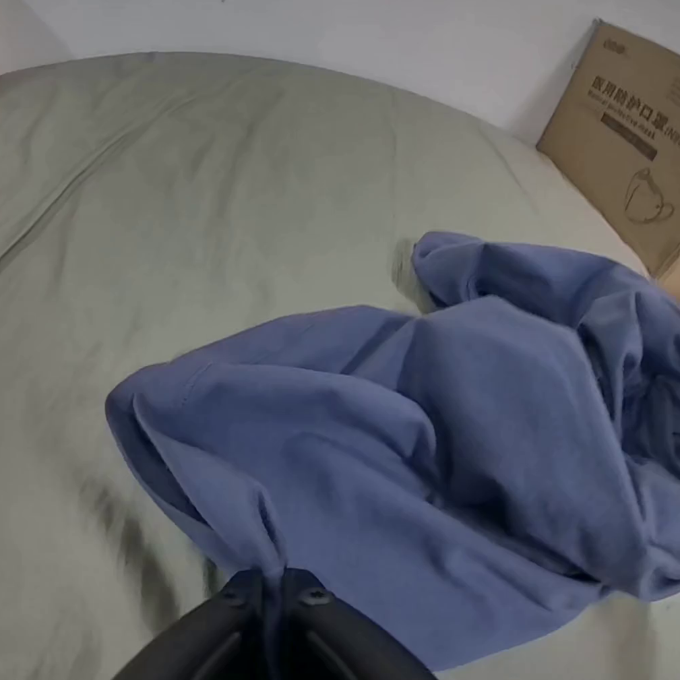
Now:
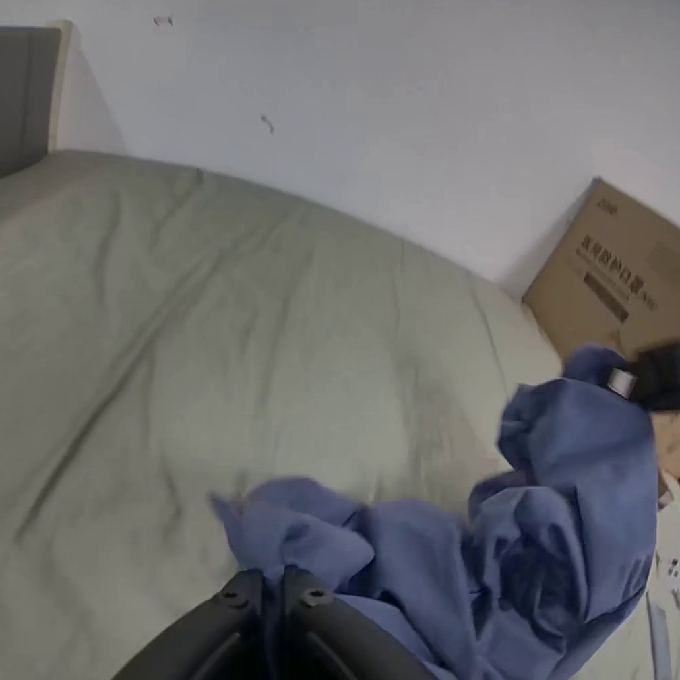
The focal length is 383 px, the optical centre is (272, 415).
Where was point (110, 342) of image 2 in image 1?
[31, 193]
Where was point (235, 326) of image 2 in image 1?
[185, 151]
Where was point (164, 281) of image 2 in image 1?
[102, 132]
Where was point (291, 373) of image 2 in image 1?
[258, 182]
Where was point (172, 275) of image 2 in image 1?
[111, 126]
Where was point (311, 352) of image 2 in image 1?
[285, 164]
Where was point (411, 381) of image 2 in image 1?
[420, 191]
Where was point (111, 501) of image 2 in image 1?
[9, 349]
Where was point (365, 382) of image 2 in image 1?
[359, 189]
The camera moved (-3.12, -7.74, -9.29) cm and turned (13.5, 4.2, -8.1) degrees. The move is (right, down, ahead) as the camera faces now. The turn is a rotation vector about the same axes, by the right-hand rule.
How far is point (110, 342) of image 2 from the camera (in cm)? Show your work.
Same point in image 1: (31, 193)
Lens distortion: too large to triangulate
Estimated depth: about 36.0 cm
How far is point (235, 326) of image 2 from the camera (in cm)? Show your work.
Same point in image 1: (185, 151)
Lens distortion: too large to triangulate
Estimated depth: about 43.4 cm
